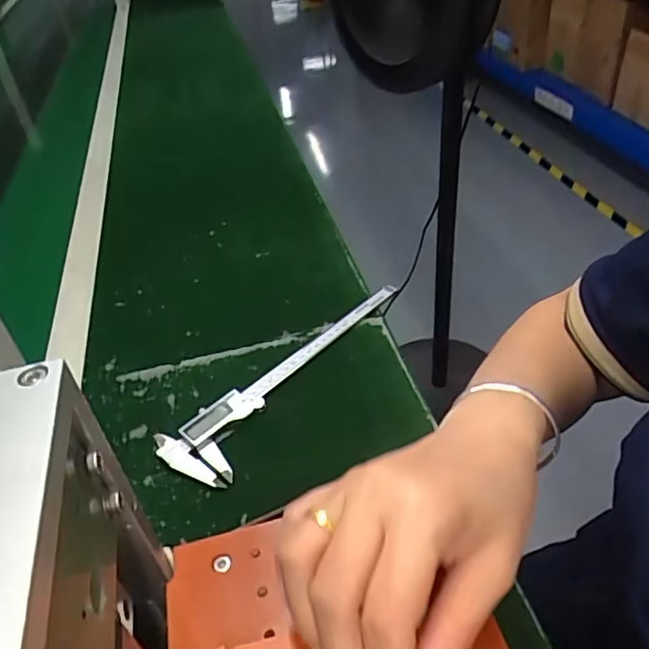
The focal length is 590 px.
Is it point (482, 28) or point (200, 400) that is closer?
point (200, 400)

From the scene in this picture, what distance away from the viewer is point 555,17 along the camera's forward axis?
234.7 centimetres

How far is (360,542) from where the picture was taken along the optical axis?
0.699ft

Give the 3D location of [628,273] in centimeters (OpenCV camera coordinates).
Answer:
(17.9, -3.0, 34.5)

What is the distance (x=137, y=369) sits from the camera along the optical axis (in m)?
0.560

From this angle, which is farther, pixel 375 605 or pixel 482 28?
pixel 482 28

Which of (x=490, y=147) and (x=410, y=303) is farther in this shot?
(x=410, y=303)

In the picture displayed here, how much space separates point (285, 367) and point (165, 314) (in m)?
0.183

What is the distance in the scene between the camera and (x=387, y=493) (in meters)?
0.219

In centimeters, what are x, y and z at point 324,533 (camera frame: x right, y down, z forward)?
(0.0, 7.9, 22.2)

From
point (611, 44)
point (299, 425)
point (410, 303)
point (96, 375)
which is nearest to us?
point (299, 425)

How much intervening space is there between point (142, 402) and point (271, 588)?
0.965 feet

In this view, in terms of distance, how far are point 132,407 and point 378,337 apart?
0.235m

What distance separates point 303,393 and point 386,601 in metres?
0.314

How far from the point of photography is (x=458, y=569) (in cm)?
22.2

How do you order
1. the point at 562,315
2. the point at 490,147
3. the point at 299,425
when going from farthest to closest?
the point at 490,147 → the point at 299,425 → the point at 562,315

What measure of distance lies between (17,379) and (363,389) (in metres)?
0.348

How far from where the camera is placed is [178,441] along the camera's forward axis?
0.476 meters

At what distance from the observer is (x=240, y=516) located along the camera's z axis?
0.432 m

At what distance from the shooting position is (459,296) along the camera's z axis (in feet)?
4.805

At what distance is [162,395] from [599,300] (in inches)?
14.45

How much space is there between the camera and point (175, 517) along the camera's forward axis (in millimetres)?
436

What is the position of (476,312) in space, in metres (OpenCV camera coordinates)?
(0.391, -0.031, 1.507)
